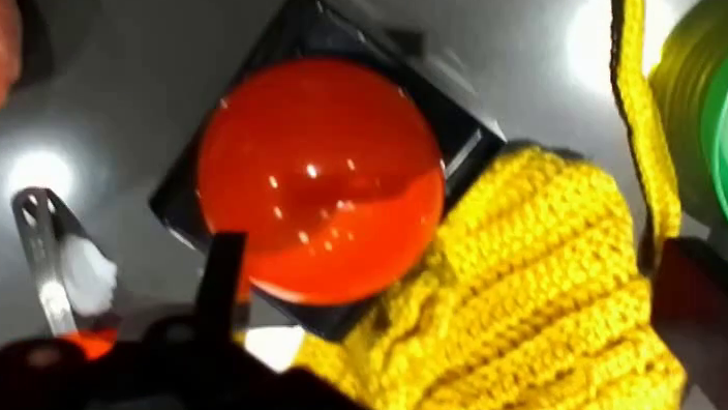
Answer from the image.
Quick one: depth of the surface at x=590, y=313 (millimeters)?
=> 335
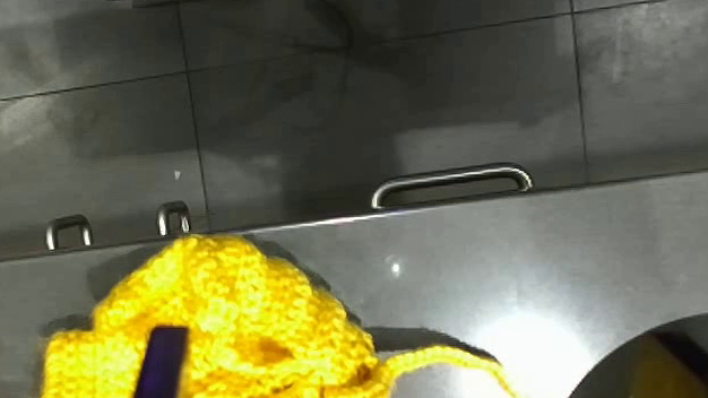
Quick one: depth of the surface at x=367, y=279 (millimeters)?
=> 439
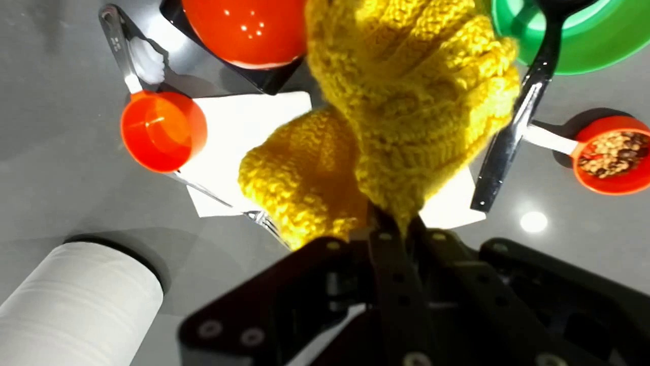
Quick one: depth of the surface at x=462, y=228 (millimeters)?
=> 426
